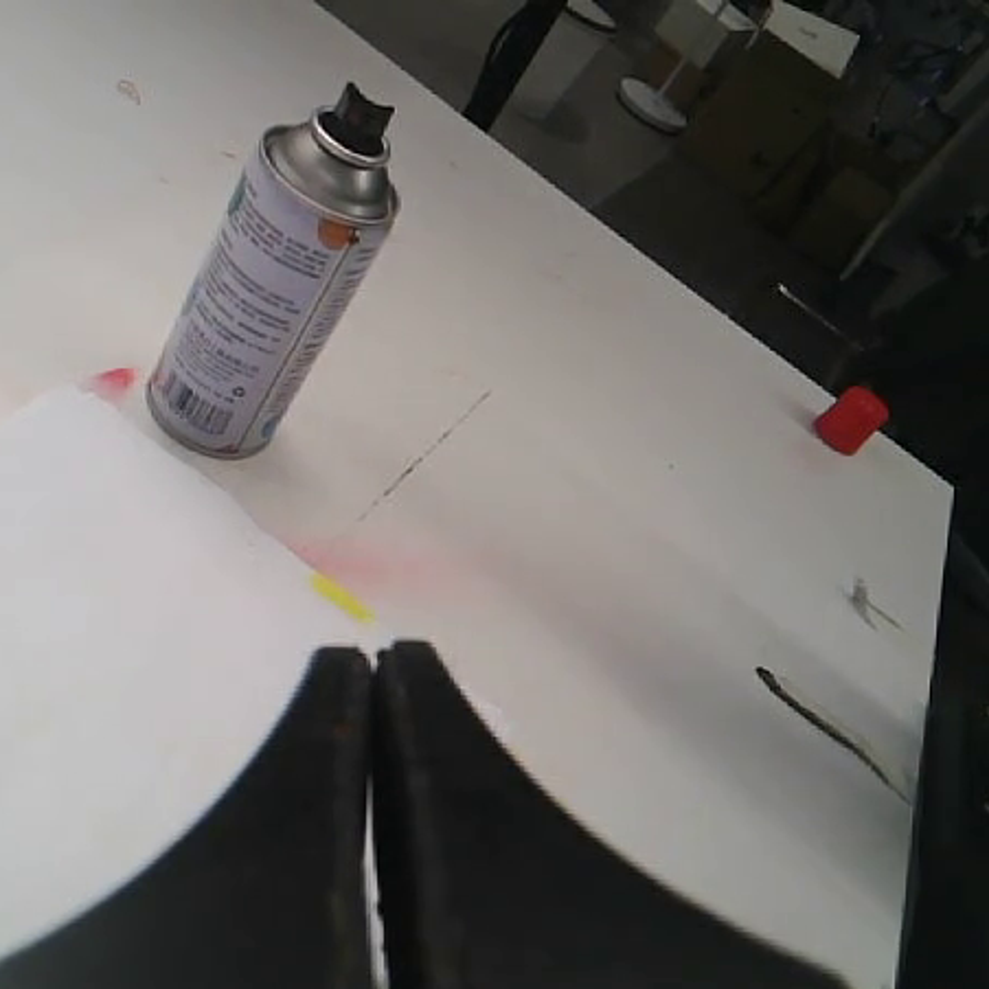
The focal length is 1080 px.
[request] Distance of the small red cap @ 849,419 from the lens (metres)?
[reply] It's 0.741 m away.
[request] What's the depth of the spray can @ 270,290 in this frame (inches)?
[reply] The spray can @ 270,290 sits about 15.8 in away.
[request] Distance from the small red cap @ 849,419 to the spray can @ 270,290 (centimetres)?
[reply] I get 49.9 cm.
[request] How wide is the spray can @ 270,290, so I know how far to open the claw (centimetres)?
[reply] I'd put it at 5.6 cm.
